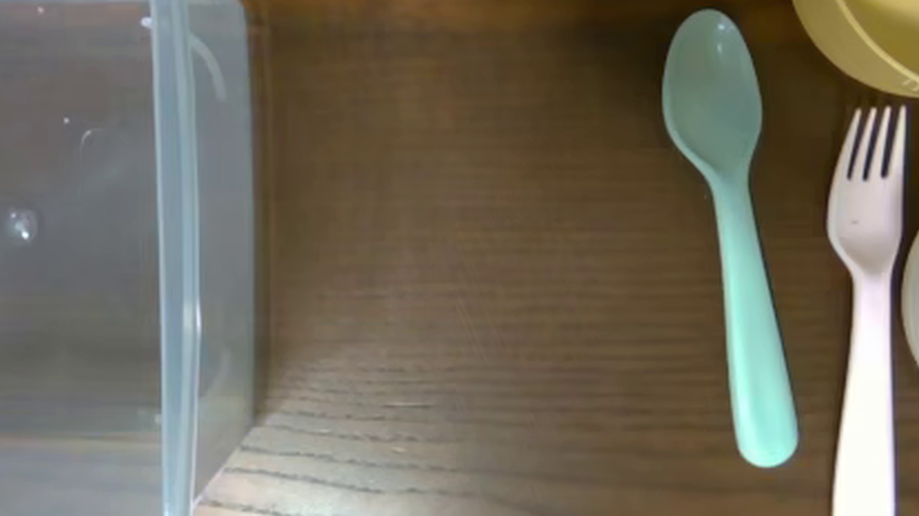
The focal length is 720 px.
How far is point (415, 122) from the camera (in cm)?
25.6
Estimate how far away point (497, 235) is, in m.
0.26
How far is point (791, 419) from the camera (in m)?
0.26
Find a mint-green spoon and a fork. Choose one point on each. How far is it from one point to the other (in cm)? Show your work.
Mint-green spoon: at (709, 76), depth: about 24.3 cm
Fork: at (866, 191), depth: about 24.9 cm
Difference across the image: about 6.9 cm
Depth difference = 24.9 - 24.3 = 0.6 cm
Distance = sqrt(difference across the image^2 + depth difference^2) = sqrt(6.9^2 + 0.6^2) = 6.9 cm
